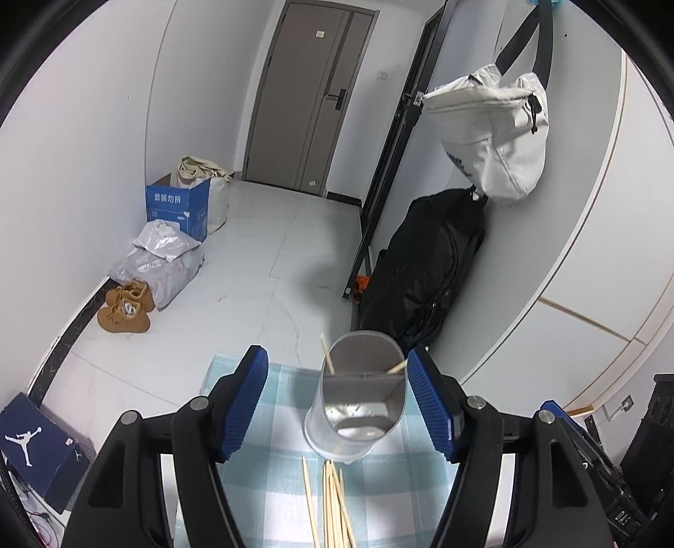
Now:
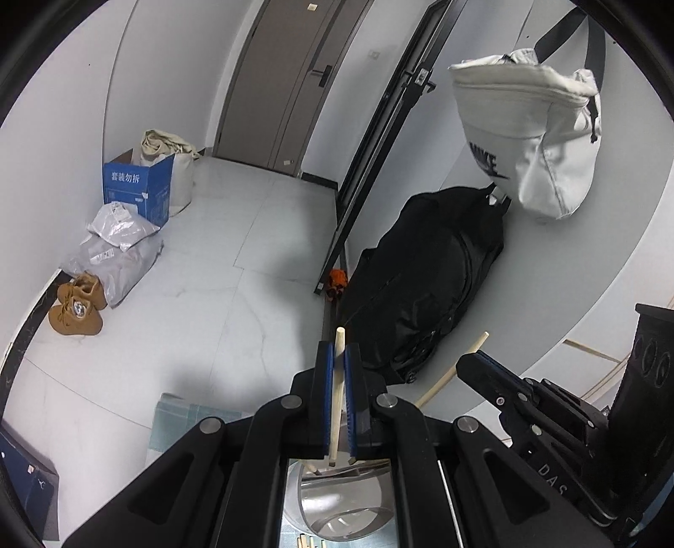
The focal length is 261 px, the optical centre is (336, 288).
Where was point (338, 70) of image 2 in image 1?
[352, 92]
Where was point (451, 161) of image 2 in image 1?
[450, 169]
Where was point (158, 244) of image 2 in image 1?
[199, 257]
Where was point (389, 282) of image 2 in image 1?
[398, 270]
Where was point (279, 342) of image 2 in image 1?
[312, 339]
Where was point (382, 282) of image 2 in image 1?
[393, 272]
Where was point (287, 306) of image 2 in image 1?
[319, 309]
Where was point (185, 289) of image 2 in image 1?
[226, 295]
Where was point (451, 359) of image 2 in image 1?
[454, 332]
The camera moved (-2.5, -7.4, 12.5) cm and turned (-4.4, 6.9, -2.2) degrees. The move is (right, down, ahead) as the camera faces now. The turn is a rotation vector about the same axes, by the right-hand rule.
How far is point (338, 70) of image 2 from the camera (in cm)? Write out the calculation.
In image 1: (352, 92)
Lens distortion: too large to triangulate
Depth: about 157.3 cm
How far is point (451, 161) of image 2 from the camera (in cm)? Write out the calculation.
In image 1: (450, 169)
Lens distortion: too large to triangulate
Depth: about 61.0 cm
